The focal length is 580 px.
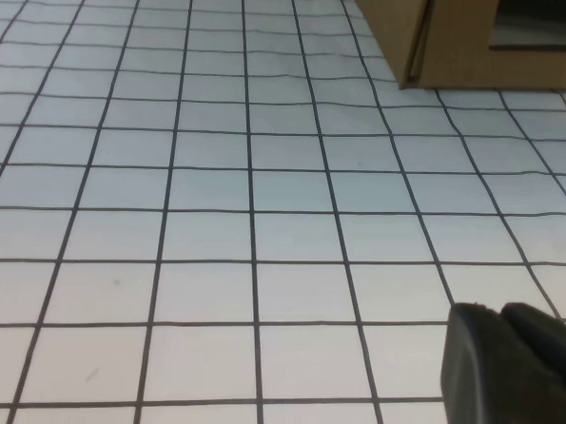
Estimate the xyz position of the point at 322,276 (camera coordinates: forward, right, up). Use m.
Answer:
(0.288, 0.019, -0.032)

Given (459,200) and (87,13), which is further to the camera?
(87,13)

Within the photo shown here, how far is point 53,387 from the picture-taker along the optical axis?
231mm

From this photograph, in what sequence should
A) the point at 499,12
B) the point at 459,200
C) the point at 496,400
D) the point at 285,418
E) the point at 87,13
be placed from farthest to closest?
the point at 87,13
the point at 499,12
the point at 459,200
the point at 285,418
the point at 496,400

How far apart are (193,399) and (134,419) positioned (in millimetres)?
23

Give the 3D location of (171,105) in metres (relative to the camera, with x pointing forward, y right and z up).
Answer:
(0.401, -0.077, 0.074)

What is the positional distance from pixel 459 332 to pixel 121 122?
316 mm

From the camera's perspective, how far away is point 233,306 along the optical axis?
26.9 centimetres

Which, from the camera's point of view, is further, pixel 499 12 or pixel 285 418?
pixel 499 12

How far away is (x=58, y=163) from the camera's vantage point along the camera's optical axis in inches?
13.46

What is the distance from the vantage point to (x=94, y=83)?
1.366 feet

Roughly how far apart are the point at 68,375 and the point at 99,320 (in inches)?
1.14

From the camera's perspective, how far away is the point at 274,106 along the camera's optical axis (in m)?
0.410

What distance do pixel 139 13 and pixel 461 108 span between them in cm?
28.7

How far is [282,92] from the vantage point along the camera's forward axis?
0.426m

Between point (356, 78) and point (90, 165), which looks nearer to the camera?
point (90, 165)

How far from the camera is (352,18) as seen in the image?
21.12 inches

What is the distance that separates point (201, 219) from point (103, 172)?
7.1 cm

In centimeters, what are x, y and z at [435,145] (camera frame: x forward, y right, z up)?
(38.5, 10.0, 4.4)

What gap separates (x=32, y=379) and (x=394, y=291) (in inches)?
6.52

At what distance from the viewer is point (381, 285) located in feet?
0.938

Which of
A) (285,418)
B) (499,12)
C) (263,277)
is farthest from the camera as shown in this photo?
(499,12)

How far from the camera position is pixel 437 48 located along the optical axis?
413 millimetres
